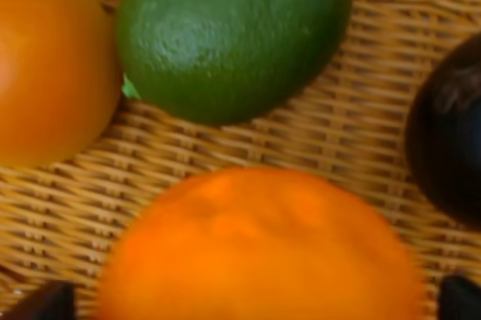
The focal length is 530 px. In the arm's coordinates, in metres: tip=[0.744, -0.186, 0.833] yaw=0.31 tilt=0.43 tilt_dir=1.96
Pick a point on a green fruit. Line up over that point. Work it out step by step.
Green fruit: pixel (236, 35)
Where the gripper would land: (248, 251)
Gap right in the picture ~ -0.004 m
Gap up in the picture ~ 0.070 m
Picture right, in the arm's axes = (cos(yaw), sin(yaw)) = (cos(0.31), sin(0.31)) = (0.952, 0.305)
Picture up, in the arm's axes = (-sin(yaw), cos(yaw)) = (-0.305, 0.952)
Move = gap right * picture right + gap up * picture up = -0.004 * (0.952, 0.305) + 0.070 * (-0.305, 0.952) = (-0.025, 0.065) m
New position = tip + move = (0.744, -0.186) + (-0.025, 0.065) = (0.719, -0.121) m
Length of the move = sqrt((-0.025)**2 + 0.065**2) = 0.070 m
Lined up before the move (within 0.02 m)? 0.070 >= 0.02, so no
